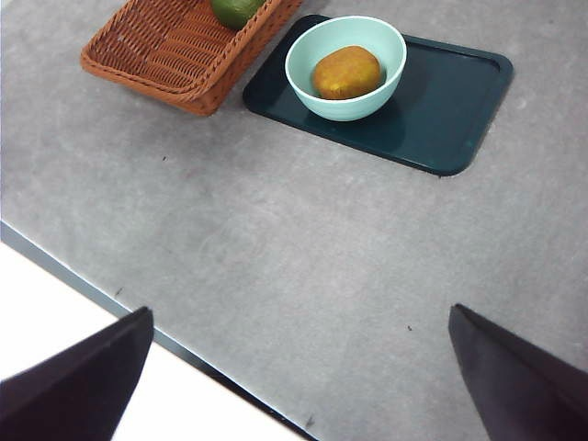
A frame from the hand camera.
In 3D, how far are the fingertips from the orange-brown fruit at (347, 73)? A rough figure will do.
Approximately 35 centimetres
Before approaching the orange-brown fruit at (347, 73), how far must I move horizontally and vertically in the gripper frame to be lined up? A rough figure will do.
Right by 5 centimetres, up by 6 centimetres
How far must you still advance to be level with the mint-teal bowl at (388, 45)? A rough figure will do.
Approximately 36 centimetres
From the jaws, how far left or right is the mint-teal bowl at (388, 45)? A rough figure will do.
Right by 9 centimetres
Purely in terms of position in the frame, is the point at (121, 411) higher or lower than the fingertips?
Lower
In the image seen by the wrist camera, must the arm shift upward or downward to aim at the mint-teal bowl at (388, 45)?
Up
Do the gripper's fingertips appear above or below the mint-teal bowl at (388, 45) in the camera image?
Below
